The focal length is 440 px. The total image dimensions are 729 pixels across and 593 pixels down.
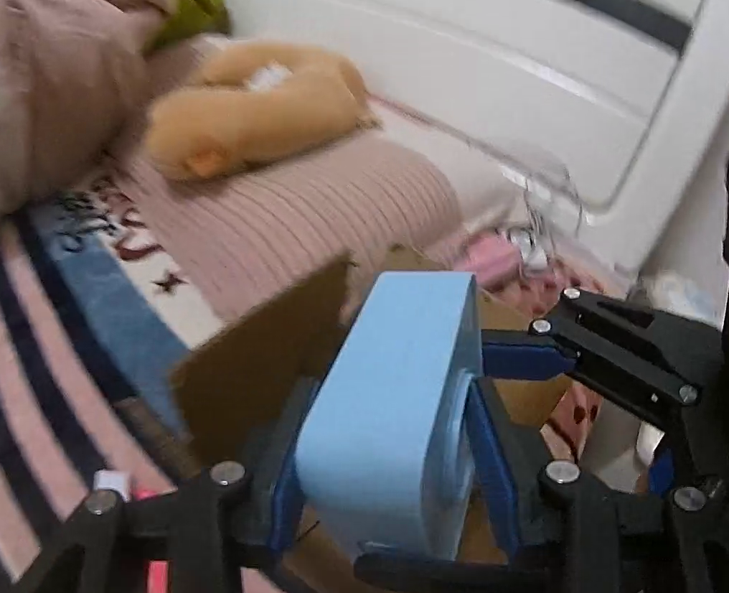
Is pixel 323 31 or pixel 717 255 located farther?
pixel 323 31

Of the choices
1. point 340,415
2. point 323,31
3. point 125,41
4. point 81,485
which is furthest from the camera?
point 323,31

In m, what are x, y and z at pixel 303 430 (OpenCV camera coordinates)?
(-0.014, 0.030, 0.096)

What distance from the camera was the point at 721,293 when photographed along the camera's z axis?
1.871 feet

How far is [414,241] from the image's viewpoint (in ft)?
1.51

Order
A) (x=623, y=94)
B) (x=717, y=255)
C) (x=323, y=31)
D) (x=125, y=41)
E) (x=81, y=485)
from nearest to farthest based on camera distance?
(x=81, y=485) → (x=125, y=41) → (x=623, y=94) → (x=717, y=255) → (x=323, y=31)

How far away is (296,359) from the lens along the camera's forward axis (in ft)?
0.95

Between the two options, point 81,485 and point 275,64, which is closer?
point 81,485

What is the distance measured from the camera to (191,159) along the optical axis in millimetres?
433

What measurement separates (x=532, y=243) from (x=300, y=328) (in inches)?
16.58

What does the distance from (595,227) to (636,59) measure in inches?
10.20

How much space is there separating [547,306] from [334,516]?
0.48 metres

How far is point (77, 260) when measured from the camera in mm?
449

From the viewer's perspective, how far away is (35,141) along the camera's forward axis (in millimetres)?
406

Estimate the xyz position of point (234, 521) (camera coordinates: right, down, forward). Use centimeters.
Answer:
(-2.6, 4.3, 7.5)

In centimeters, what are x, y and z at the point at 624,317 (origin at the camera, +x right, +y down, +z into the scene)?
(10.7, 1.0, 15.9)

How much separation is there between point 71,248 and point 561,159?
0.68 meters

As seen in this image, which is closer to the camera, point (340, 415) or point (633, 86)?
point (340, 415)

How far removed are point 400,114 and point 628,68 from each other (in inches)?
14.26

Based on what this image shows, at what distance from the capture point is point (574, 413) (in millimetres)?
422

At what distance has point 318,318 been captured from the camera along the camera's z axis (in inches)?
11.01

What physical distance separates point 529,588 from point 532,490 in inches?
1.37

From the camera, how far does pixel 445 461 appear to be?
0.10 m
